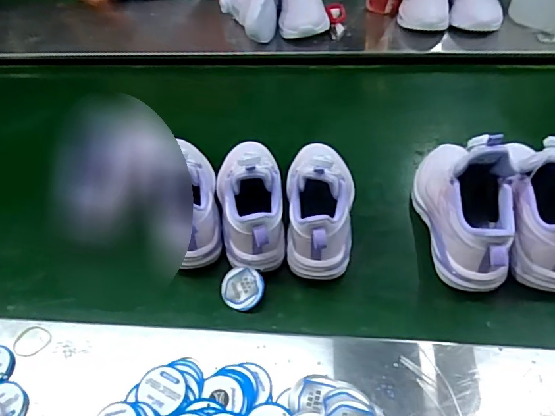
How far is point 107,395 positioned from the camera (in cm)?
44.8

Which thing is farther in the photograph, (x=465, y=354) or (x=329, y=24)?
(x=329, y=24)

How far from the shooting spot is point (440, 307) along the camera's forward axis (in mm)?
550

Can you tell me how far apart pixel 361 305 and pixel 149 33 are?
85.1 cm

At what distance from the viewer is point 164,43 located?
114.1cm

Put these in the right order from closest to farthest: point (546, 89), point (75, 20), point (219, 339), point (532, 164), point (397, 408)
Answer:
point (397, 408), point (219, 339), point (532, 164), point (546, 89), point (75, 20)

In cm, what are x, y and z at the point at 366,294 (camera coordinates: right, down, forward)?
(10.1, 9.9, 56.2)

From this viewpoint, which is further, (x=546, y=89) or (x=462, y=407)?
(x=546, y=89)

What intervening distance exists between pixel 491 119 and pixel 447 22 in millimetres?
195

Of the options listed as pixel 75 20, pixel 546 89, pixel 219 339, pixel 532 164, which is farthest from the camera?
pixel 75 20

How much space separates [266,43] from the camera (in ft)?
2.888

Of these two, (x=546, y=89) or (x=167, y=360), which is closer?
(x=167, y=360)

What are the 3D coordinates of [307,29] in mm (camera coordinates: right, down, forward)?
(50, -307, 840)

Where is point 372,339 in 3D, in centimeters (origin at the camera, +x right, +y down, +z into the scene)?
(9.4, 13.2, 49.2)

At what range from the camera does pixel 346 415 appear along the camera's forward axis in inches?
16.80

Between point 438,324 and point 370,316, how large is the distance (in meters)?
0.071

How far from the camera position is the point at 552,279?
1.739ft

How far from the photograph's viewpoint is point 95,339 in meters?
0.493

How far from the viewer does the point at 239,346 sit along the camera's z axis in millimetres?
484

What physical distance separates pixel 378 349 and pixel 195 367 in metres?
0.181

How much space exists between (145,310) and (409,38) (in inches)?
27.70

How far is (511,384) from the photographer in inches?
18.06

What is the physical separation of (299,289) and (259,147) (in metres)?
0.210
